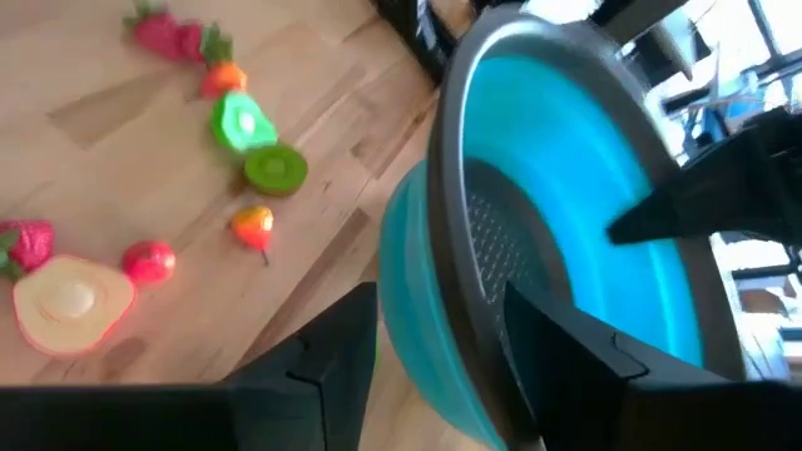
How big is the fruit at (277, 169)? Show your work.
True size ≈ 5.0 cm
Opposite edges: (244, 169), (307, 169)
Size in the image = 307 − 244 = 63 px
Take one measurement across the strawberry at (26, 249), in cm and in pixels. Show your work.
True size ≈ 3.0 cm
Opposite edges: (26, 221), (26, 271)
Size in the image = 271 − 221 = 50 px
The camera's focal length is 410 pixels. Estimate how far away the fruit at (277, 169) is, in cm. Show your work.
Distance from the camera = focal length × true size / size in the image = 410 × 5.0 / 63 = 32.5 cm
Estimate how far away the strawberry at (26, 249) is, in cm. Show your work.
Distance from the camera = focal length × true size / size in the image = 410 × 3.0 / 50 = 24.6 cm
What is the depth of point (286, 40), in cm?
40.5
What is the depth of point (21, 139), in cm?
26.3
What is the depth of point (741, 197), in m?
0.19
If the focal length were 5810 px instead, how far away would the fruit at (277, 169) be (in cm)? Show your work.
Distance from the camera = focal length × true size / size in the image = 5810 × 5.0 / 63 = 461.1 cm
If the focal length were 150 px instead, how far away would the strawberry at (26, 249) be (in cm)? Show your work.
Distance from the camera = focal length × true size / size in the image = 150 × 3.0 / 50 = 9.0 cm
